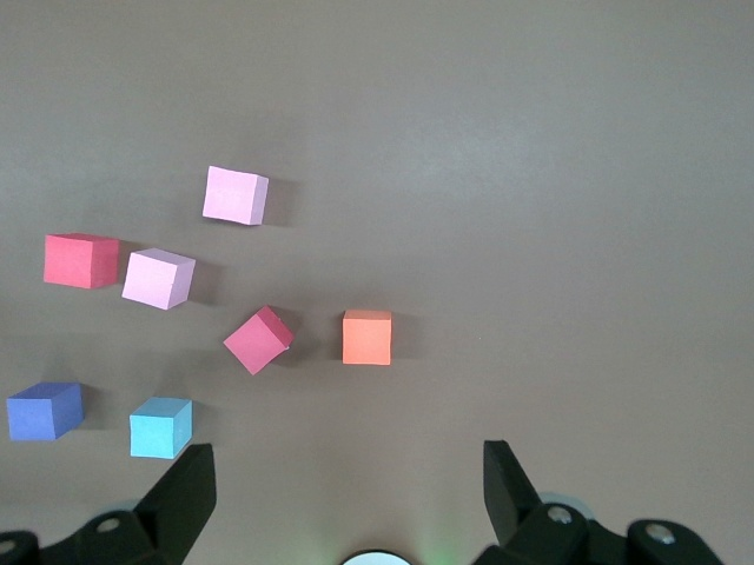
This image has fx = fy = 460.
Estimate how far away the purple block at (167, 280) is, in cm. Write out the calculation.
Real size: about 8.0 cm
Opposite edges: (127, 271), (190, 286)
Size in pixels = sqrt((190 - 127)^2 + (286 - 271)^2) = 65 px
Depth = focal length * real size / size in pixels = 460 * 8.0 / 65 = 56.6 cm
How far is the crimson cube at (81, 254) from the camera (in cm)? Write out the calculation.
Real size: about 6.8 cm
Opposite edges: (79, 286), (83, 233)
Size in pixels = sqrt((83 - 79)^2 + (286 - 233)^2) = 53 px
Depth = focal length * real size / size in pixels = 460 * 6.8 / 53 = 59.0 cm
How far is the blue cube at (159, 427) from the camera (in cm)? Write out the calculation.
Real size: about 7.8 cm
Opposite edges: (131, 427), (191, 427)
Size in pixels = 191 - 131 = 60 px
Depth = focal length * real size / size in pixels = 460 * 7.8 / 60 = 59.8 cm
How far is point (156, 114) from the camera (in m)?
0.599
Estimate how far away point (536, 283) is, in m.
0.629
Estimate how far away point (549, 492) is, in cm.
67.8
